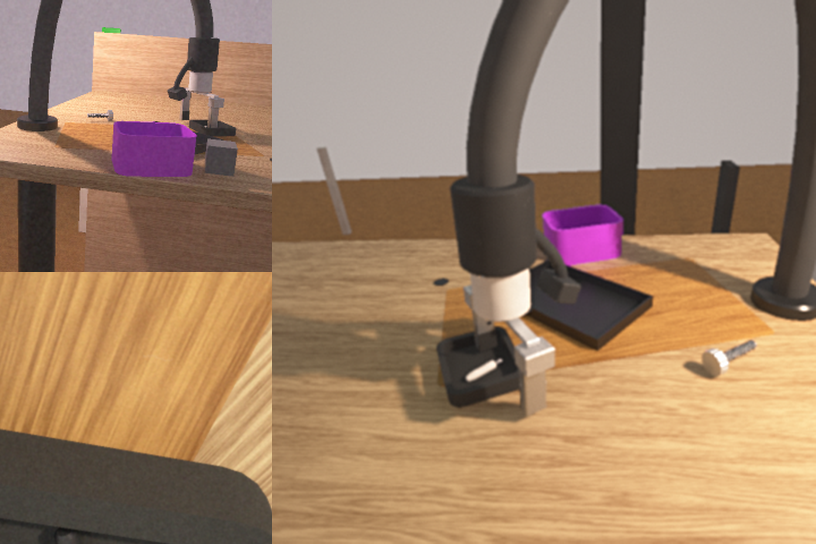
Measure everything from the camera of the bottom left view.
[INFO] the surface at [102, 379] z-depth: 8 centimeters
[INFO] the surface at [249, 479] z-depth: 9 centimeters
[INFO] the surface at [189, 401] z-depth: 9 centimeters
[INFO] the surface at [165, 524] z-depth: 8 centimeters
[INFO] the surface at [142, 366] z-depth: 8 centimeters
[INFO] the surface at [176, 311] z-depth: 8 centimeters
